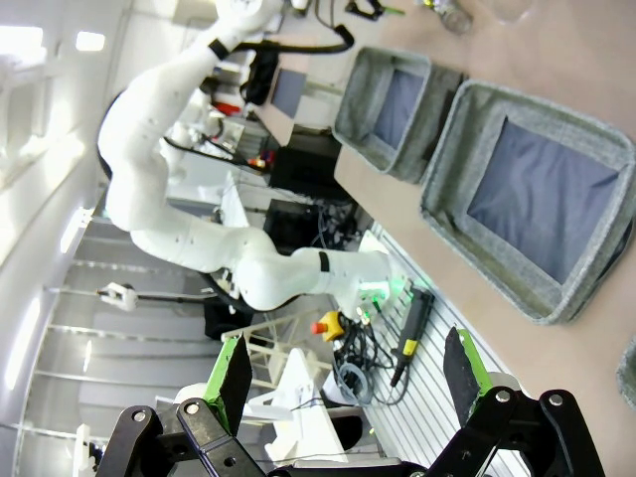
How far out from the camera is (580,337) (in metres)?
0.34

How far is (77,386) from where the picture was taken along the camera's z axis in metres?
2.94

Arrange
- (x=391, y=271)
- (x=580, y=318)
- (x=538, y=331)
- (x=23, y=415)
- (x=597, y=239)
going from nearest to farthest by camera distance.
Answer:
1. (x=597, y=239)
2. (x=580, y=318)
3. (x=538, y=331)
4. (x=391, y=271)
5. (x=23, y=415)

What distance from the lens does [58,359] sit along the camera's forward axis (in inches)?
118.82

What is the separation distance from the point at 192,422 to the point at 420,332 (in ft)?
2.54

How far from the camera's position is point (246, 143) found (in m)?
2.09

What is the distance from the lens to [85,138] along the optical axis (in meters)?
3.89

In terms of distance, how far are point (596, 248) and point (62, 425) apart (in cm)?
388.0

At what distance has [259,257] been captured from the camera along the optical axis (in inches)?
30.69

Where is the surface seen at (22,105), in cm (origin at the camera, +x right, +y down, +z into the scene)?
(-224.0, -109.6, 197.3)

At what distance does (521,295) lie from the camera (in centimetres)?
39.4

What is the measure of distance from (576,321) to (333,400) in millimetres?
879

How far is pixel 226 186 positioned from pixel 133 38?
3.82 meters

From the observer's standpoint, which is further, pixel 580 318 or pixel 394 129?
pixel 394 129

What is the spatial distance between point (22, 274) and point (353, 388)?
307.0cm

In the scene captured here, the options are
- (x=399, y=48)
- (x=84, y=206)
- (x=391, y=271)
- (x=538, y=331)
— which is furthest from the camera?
(x=84, y=206)

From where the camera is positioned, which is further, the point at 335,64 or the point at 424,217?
the point at 335,64

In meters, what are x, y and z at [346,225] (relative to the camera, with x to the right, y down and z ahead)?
(0.227, -0.179, 2.697)

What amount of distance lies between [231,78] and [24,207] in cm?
378.7

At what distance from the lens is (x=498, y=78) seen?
1.570ft

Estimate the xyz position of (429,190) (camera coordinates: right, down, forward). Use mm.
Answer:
(171, -88, 524)

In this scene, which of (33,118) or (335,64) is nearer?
(33,118)

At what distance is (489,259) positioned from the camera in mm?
464
